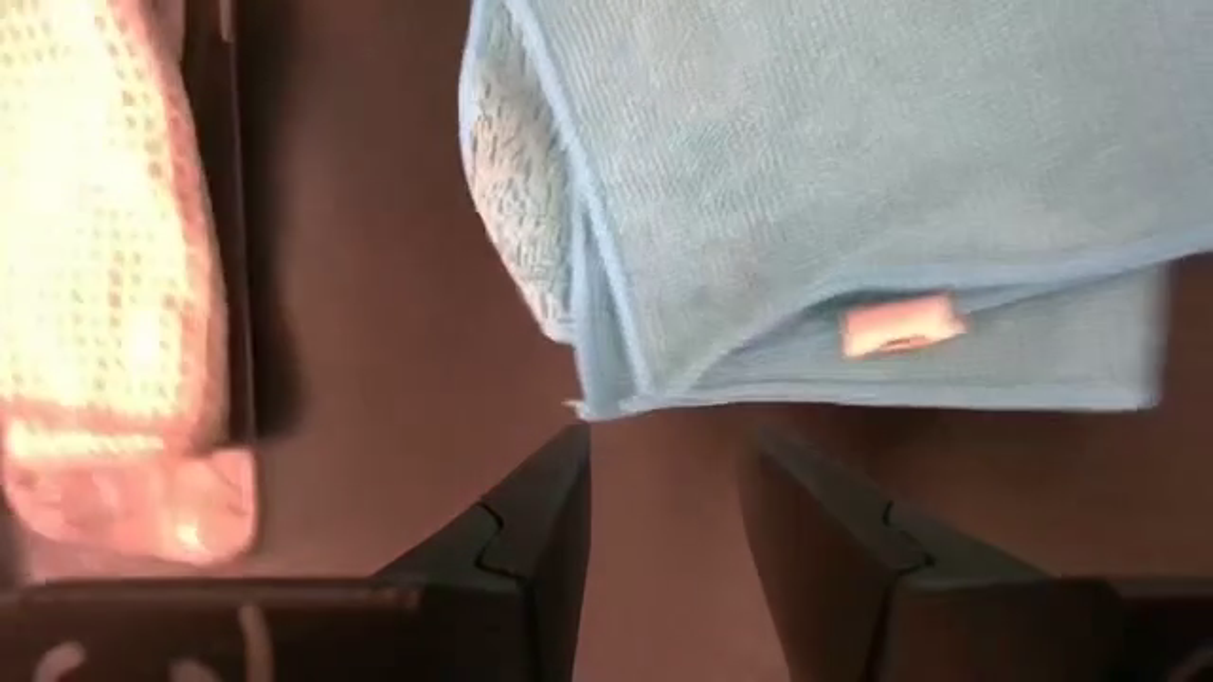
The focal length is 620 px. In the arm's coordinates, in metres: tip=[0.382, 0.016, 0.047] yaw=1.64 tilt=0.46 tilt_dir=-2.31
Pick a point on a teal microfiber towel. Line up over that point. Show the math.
Teal microfiber towel: pixel (760, 163)
Spot straight below the gripper: (721, 414)
Offset right in the image: about 0.012 m
Offset up in the image: about 0.062 m
Image right, in the arm's axes = (cos(yaw), sin(yaw)) = (cos(1.64), sin(1.64)) = (-0.069, 0.998)
Image up, in the arm's axes = (-sin(yaw), cos(yaw)) = (-0.998, -0.069)
Move = offset right * image right + offset up * image up = 0.012 * (-0.069, 0.998) + 0.062 * (-0.998, -0.069) = (-0.063, 0.008) m
New position = tip + move = (0.382, 0.016) + (-0.063, 0.008) = (0.319, 0.024) m
Distance to move = sqrt((-0.063)^2 + 0.008^2) = 0.064 m
Lined up before the move (within 0.02 m)? 0.064 >= 0.02, so no
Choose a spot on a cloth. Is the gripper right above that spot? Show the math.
Cloth: pixel (110, 283)
Spot straight below the gripper: (721, 414)
Offset right in the image: about -0.197 m
Offset up in the image: about 0.040 m
Image right, in the arm's axes = (cos(yaw), sin(yaw)) = (cos(1.64), sin(1.64)) = (-0.069, 0.998)
Image up, in the arm's axes = (-sin(yaw), cos(yaw)) = (-0.998, -0.069)
Move = offset right * image right + offset up * image up = -0.197 * (-0.069, 0.998) + 0.040 * (-0.998, -0.069) = (-0.026, -0.199) m
New position = tip + move = (0.382, 0.016) + (-0.026, -0.199) = (0.356, -0.183) m
Distance to move = sqrt((-0.026)^2 + (-0.199)^2) = 0.201 m
Lined up (within 0.02 m)? 0.201 >= 0.02, so no
